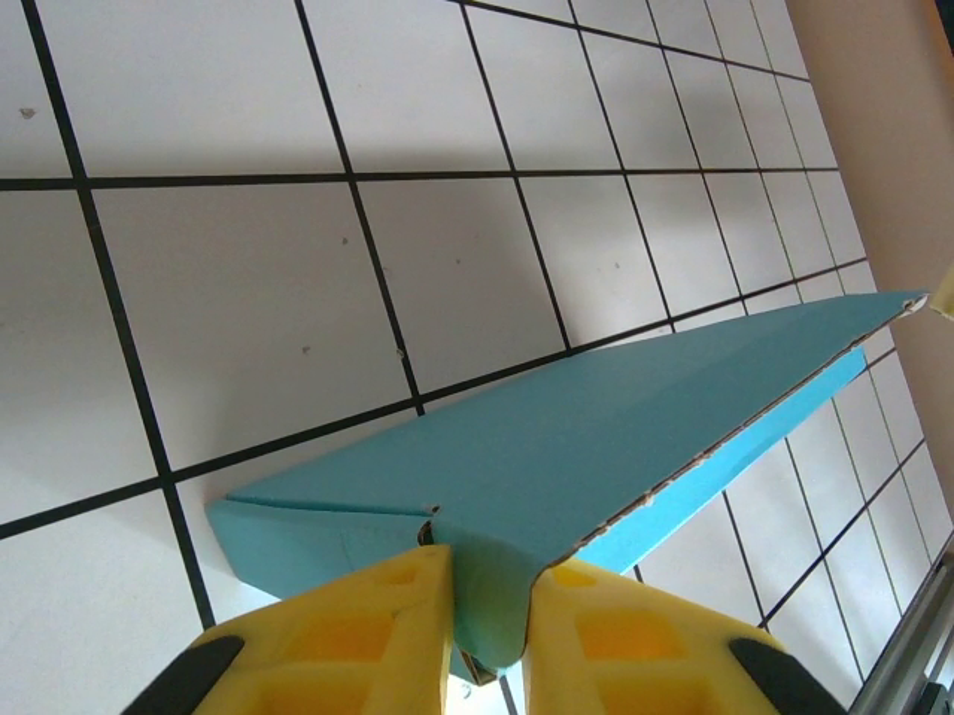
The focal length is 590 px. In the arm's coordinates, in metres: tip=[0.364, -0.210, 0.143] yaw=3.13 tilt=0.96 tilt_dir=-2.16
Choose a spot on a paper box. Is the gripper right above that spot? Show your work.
Paper box: at (596, 432)
Going straight down, the gripper lands at: (483, 575)
Offset right in the image ≈ 0.044 m
Offset up in the image ≈ 0.030 m
Image right, in the arm's axes = (cos(yaw), sin(yaw)) = (cos(3.13), sin(3.13)) = (-1.000, 0.012)
Image up, in the arm's axes = (-sin(yaw), cos(yaw)) = (-0.012, -1.000)
Move = offset right × image right + offset up × image up = 0.044 × (-1.000, 0.012) + 0.030 × (-0.012, -1.000) = (-0.044, -0.029) m
Target = tip + move = (0.364, -0.210) + (-0.044, -0.029) = (0.320, -0.239) m
Distance to move = √((-0.044)² + (-0.029)²) = 0.053 m
Lined up (within 0.02 m)? 0.053 ≥ 0.02, so no
